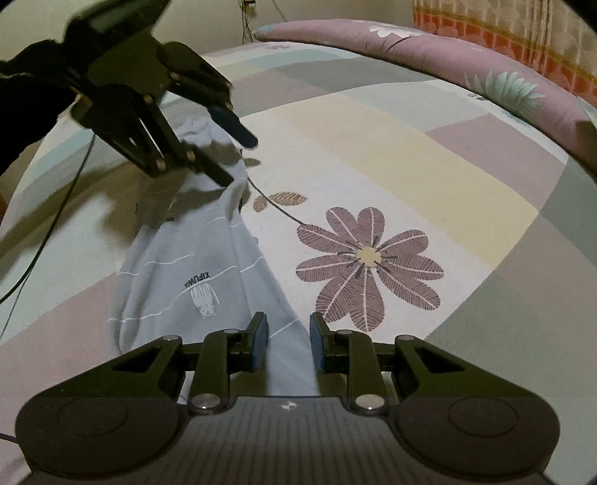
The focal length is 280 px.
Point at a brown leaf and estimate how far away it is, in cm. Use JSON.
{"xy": [280, 197], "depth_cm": 23.5}
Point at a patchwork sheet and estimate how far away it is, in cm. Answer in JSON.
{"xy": [436, 219], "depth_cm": 20.3}
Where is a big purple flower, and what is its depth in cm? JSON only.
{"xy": [353, 246], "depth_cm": 19.5}
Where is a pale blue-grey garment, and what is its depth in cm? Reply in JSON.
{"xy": [196, 275], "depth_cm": 16.9}
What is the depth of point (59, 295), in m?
0.186
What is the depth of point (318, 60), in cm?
56.7
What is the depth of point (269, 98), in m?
0.393
